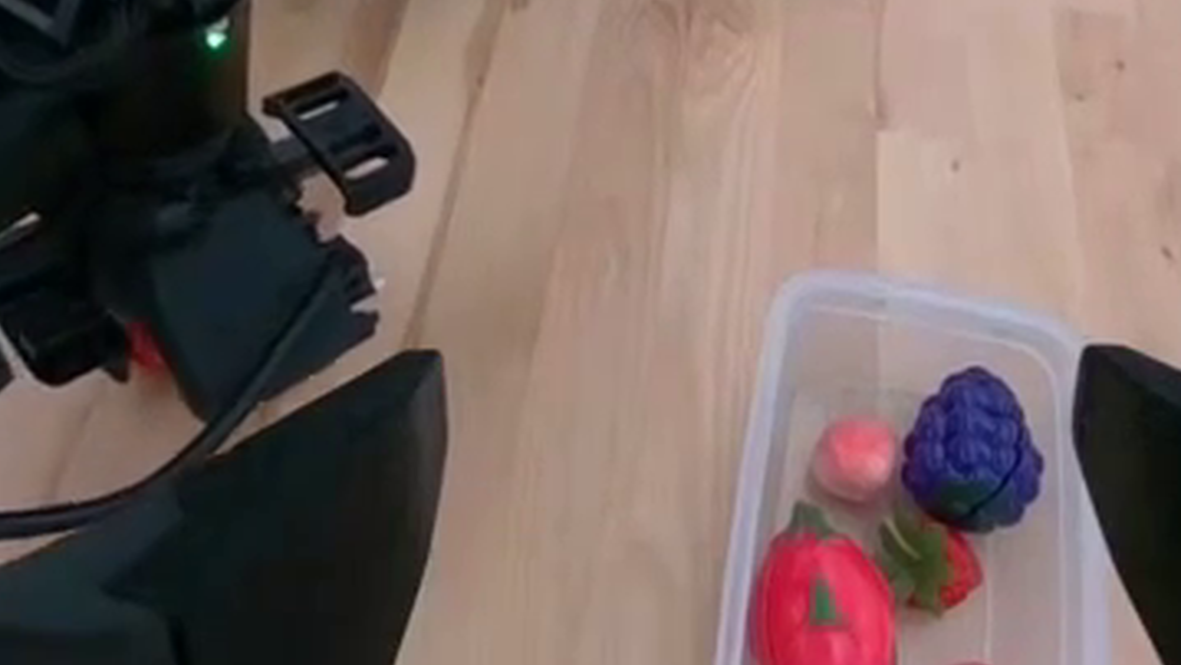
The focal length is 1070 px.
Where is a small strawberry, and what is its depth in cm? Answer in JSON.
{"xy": [926, 551], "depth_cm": 36.7}
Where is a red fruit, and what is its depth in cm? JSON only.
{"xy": [824, 597], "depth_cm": 33.9}
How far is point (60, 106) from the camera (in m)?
0.241
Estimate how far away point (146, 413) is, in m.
0.407
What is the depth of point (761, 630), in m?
0.347
